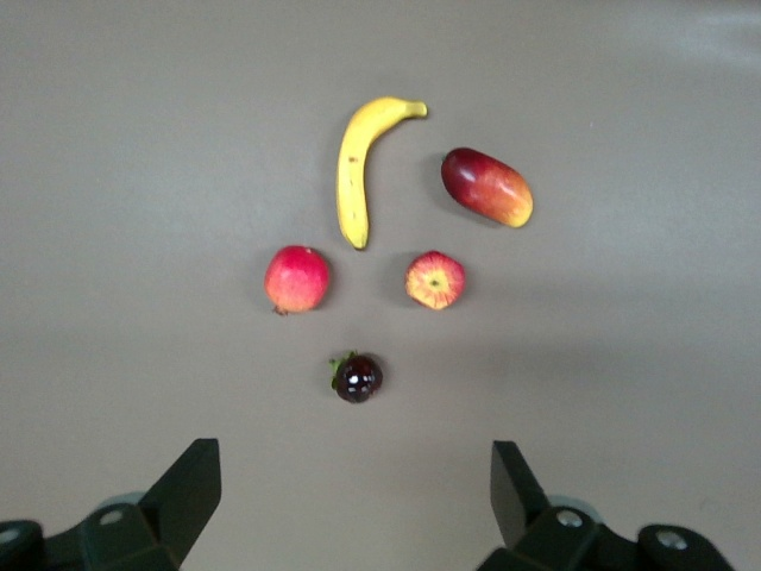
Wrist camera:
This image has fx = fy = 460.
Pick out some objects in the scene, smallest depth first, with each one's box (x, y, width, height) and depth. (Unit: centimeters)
- red apple: [441, 148, 92, 80]; 52.4 cm
- red apple: [405, 251, 61, 58]; 52.8 cm
- red apple: [264, 245, 65, 70]; 52.9 cm
- yellow banana: [337, 96, 90, 154]; 53.9 cm

